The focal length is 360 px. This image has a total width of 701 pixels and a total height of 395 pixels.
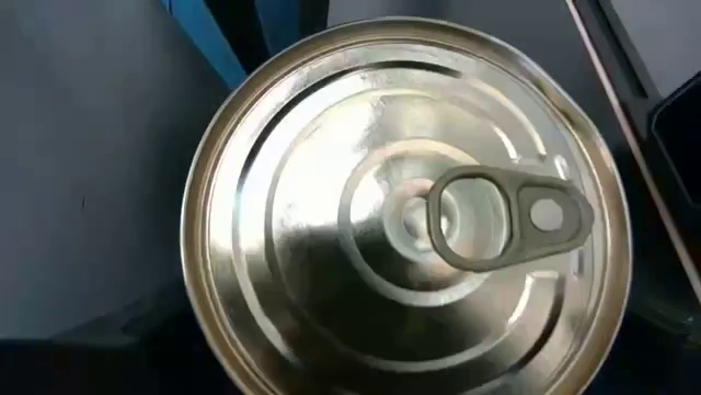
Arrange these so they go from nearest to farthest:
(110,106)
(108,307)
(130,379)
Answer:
(130,379) → (108,307) → (110,106)

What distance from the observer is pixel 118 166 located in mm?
130

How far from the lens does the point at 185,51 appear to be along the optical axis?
15.9 centimetres

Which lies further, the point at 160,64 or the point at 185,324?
the point at 160,64

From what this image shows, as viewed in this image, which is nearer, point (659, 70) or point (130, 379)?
point (130, 379)

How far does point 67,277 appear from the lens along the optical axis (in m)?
0.11

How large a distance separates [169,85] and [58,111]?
0.04 meters

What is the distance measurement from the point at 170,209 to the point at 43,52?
0.356ft

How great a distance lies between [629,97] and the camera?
148 millimetres

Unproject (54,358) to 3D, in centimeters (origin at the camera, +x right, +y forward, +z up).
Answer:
(-3.5, 4.1, -1.8)

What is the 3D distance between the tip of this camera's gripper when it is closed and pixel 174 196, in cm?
7.8

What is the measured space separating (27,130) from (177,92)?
5.8 cm

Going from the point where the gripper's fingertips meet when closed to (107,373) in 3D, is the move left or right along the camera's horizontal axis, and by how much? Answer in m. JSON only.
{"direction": "left", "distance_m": 0.044}

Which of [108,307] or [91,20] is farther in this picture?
[91,20]

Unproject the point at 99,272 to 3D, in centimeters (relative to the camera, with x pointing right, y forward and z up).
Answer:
(-8.1, 11.2, -2.3)

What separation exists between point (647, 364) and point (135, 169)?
154 mm

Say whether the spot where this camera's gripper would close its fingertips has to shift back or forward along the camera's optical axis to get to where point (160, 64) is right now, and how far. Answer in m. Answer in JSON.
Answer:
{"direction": "forward", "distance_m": 0.045}

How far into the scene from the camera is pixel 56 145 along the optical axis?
13.4 cm

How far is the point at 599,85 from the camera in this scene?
0.15m

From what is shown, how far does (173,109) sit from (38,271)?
0.238 ft

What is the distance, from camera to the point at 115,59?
15.6 centimetres

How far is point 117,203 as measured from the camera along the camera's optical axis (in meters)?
0.12

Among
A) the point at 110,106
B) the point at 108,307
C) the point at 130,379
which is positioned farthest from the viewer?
the point at 110,106

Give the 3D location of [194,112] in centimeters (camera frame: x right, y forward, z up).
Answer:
(-6.4, 14.2, 3.5)

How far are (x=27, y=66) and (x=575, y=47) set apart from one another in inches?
9.68

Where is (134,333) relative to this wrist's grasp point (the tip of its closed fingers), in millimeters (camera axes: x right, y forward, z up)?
(-46, -52, -3)

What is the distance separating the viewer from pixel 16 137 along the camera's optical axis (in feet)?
0.45
